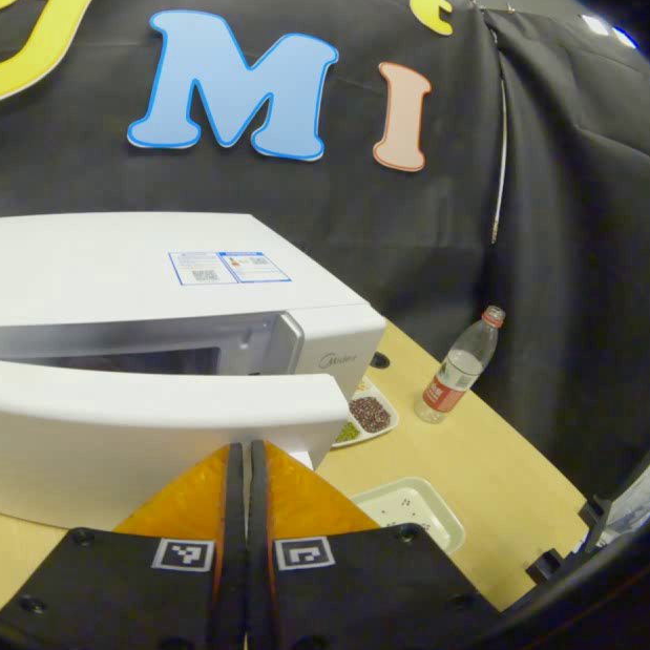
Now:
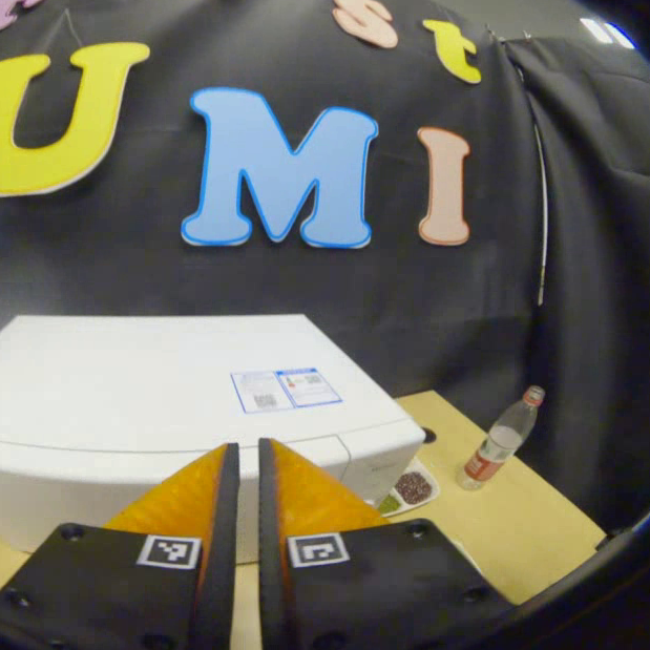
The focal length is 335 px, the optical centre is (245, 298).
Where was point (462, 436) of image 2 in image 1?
[417, 364]
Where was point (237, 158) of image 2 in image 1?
[191, 69]
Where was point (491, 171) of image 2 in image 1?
[452, 111]
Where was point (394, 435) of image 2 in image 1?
[349, 318]
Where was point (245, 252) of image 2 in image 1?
[192, 157]
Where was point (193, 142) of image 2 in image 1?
[149, 55]
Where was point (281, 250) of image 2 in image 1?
[230, 157]
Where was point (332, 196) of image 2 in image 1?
[285, 110]
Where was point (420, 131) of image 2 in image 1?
[382, 65]
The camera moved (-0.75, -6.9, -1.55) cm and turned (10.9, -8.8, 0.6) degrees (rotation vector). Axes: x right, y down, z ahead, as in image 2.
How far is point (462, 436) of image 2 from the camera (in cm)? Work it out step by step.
In image 1: (417, 364)
Lens distortion: too large to triangulate
Estimated depth ≈ 54.0 cm
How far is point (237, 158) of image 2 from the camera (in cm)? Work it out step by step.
In image 1: (191, 69)
Lens distortion: too large to triangulate
Estimated depth ≈ 51.4 cm
